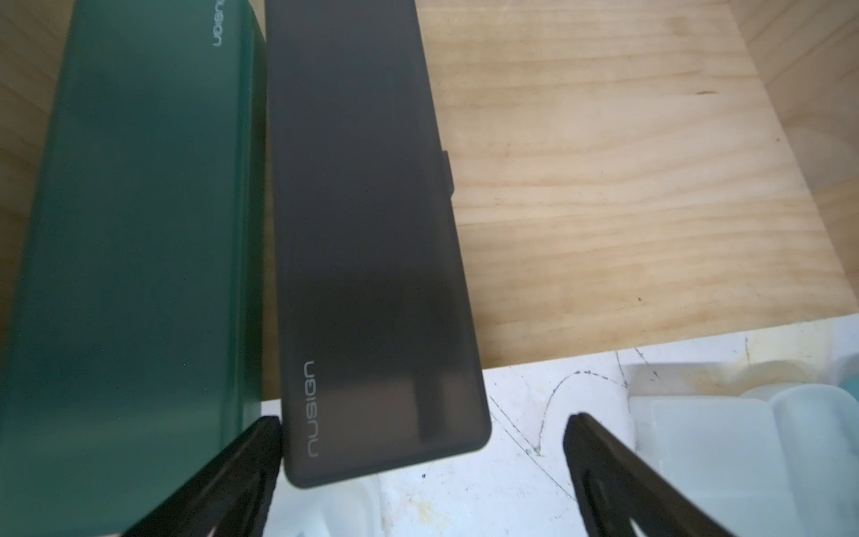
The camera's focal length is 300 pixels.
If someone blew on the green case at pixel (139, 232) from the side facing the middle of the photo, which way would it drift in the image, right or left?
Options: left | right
left
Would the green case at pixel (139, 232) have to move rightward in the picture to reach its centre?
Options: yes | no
yes
